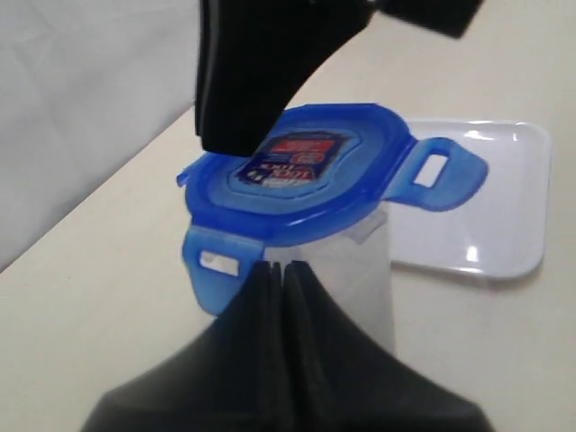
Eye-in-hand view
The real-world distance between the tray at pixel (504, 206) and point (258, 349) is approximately 33 cm.
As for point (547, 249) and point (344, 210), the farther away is point (547, 249).
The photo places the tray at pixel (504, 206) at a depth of 35 cm.
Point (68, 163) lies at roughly 52 cm from the camera.
